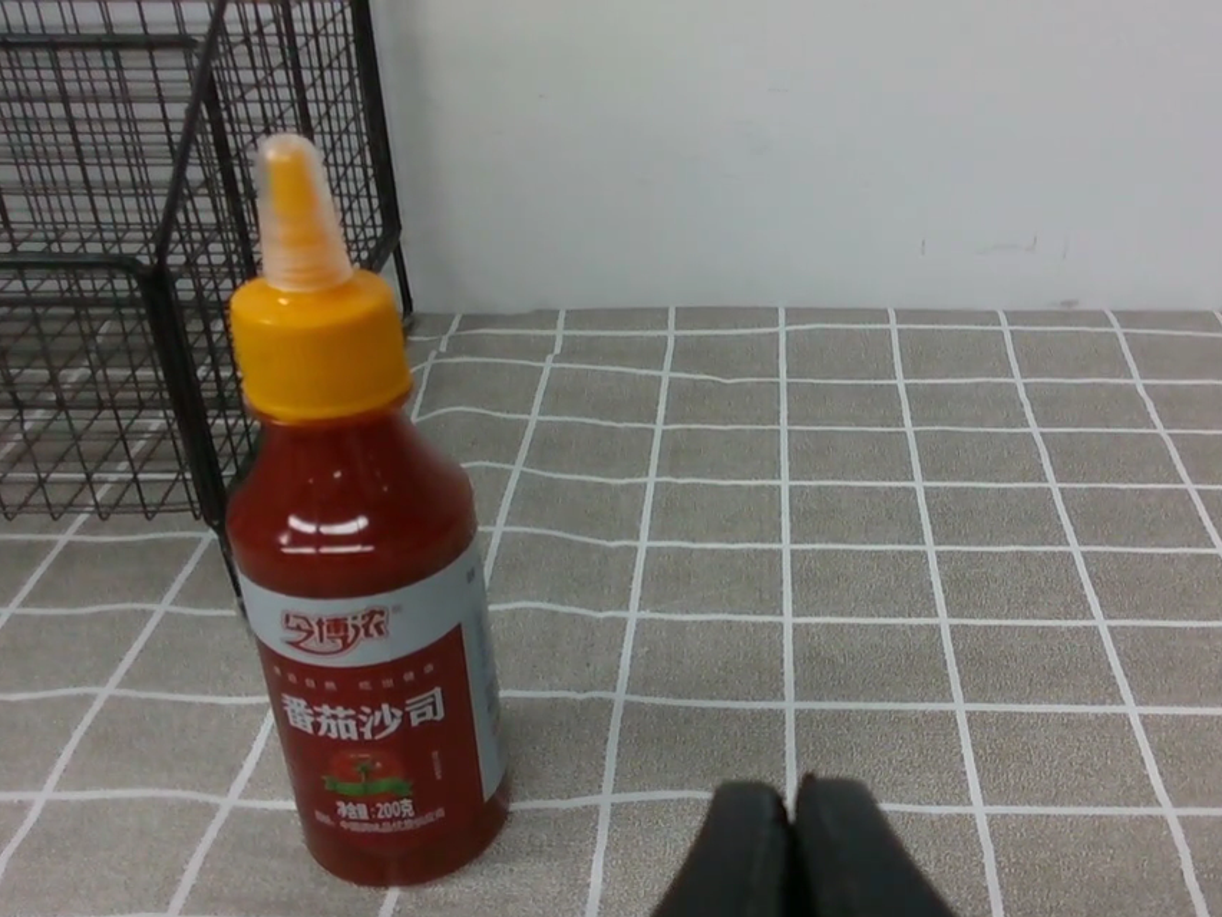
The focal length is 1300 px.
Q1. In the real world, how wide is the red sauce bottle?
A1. 2.0 in.

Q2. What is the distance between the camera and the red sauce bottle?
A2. 10.7 in.

